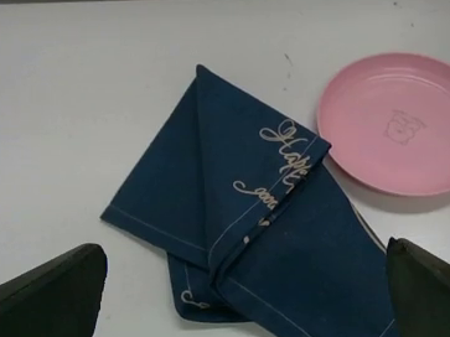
approach-axis distance from fingertips to the cloth at (x=232, y=191):
22.2cm
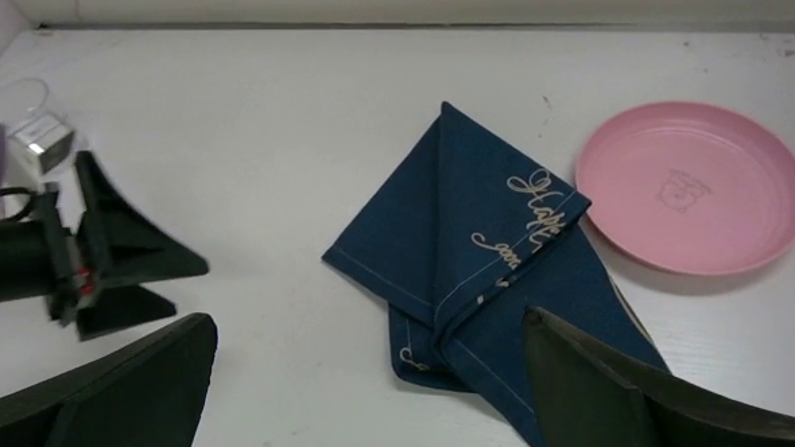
approach-axis distance from fingertips to the cloth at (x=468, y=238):
22.3cm
